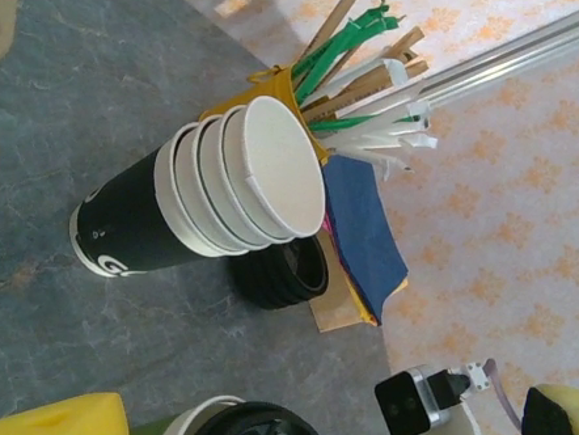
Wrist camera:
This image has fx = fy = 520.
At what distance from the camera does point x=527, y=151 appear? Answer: 77 cm.
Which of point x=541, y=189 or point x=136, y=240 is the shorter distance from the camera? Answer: Point x=136, y=240, by the look of it.
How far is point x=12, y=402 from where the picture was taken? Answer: Point x=12, y=402 sits about 29 cm away.
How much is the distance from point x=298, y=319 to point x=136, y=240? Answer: My estimate is 29 cm.
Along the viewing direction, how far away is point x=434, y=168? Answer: Estimated at 84 cm.
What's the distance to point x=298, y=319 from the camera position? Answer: Looks like 58 cm.
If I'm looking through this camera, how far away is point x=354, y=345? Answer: Depth: 67 cm.
